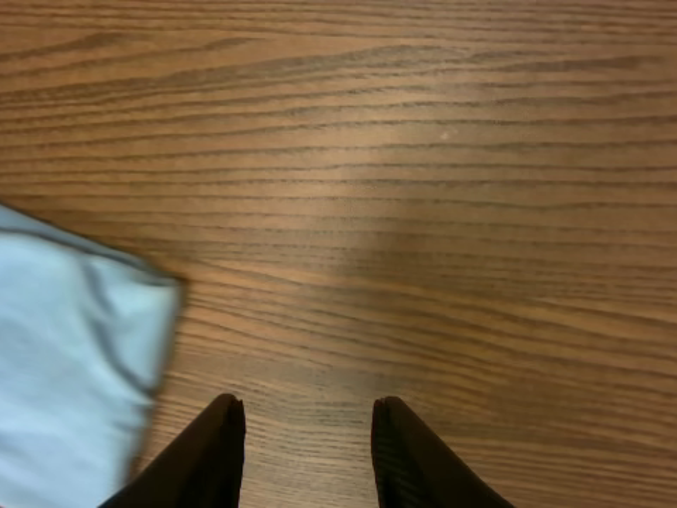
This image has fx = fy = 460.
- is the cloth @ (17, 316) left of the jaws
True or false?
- true
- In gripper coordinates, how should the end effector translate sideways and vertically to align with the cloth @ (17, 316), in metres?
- left: 0.179 m, down: 0.081 m
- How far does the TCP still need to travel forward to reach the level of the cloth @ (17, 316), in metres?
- 0.165 m
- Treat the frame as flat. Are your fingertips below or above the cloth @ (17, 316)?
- below
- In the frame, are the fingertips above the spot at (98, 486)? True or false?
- true
